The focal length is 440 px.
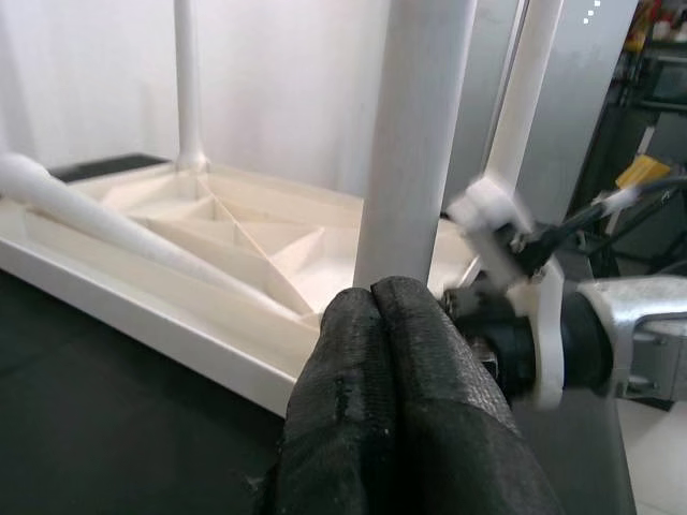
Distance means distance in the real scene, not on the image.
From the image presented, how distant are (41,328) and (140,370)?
0.306 ft

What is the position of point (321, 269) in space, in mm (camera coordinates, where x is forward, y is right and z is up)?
(421, -24, -11)

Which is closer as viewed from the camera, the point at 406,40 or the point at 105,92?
the point at 406,40

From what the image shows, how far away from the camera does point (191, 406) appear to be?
266 mm

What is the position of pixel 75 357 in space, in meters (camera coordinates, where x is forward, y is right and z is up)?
(0.296, -0.184, -0.067)

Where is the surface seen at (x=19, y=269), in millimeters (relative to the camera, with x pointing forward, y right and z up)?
(362, -271, -9)

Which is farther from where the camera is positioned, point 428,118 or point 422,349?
point 428,118

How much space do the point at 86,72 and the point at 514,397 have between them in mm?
734

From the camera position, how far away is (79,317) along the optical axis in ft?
1.10

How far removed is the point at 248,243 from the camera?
1.331 ft

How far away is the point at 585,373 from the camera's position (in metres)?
0.22

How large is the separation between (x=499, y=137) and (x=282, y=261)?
0.774ft

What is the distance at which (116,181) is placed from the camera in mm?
516

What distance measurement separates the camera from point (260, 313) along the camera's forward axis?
282 millimetres

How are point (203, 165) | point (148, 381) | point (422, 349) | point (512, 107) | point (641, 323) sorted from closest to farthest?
point (422, 349), point (641, 323), point (148, 381), point (512, 107), point (203, 165)

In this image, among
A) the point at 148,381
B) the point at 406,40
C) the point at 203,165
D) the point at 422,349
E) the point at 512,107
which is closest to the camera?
the point at 422,349

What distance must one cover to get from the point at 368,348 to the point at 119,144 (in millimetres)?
810

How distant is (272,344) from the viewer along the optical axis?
10.92 inches

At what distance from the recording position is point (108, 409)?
0.854ft

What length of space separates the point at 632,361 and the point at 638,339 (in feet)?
0.04

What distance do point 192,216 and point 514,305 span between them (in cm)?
37.7

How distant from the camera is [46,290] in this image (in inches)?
13.78

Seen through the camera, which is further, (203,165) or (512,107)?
(203,165)
